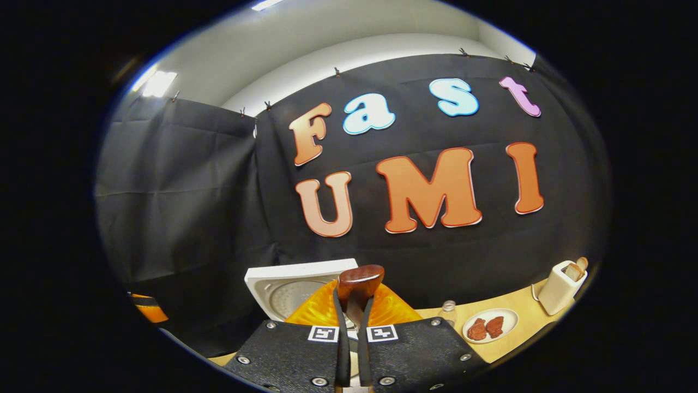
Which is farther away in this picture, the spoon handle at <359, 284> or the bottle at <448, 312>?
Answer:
The bottle.
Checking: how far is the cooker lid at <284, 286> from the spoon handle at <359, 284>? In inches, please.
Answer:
10.1 inches.
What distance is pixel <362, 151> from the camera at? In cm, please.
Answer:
68.4 centimetres.
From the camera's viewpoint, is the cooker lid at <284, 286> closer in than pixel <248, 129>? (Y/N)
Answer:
Y.
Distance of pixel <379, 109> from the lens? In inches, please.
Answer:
25.7 inches.
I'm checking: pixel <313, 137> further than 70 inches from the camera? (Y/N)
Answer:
N.
